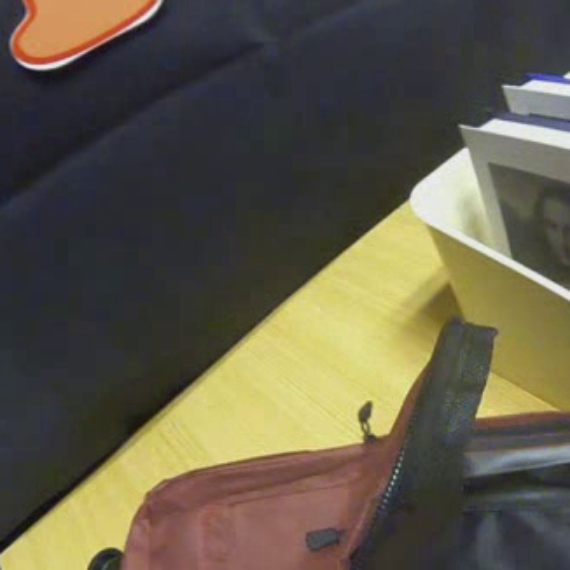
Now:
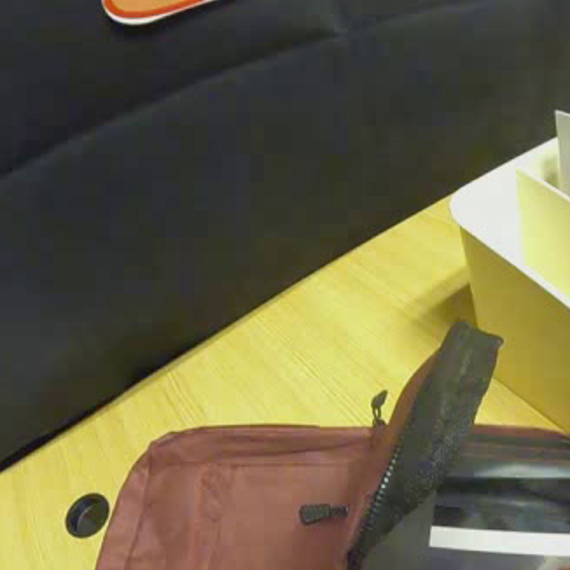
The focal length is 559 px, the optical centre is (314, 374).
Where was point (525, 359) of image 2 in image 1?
[518, 347]
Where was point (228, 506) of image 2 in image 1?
[233, 544]
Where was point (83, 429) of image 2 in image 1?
[90, 485]
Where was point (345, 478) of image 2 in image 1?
[346, 498]
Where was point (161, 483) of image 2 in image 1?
[164, 531]
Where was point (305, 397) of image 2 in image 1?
[305, 423]
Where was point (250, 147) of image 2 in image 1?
[198, 175]
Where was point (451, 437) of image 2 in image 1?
moved
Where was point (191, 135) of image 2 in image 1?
[134, 173]
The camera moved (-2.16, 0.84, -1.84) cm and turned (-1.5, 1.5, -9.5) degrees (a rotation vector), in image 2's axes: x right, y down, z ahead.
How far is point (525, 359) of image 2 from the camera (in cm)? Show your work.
Match in image 1: (518, 347)
Lens distortion: too large to triangulate
Depth ~ 44.7 cm
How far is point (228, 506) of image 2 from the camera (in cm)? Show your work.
Match in image 1: (233, 544)
Lens distortion: too large to triangulate
Depth ~ 38.9 cm
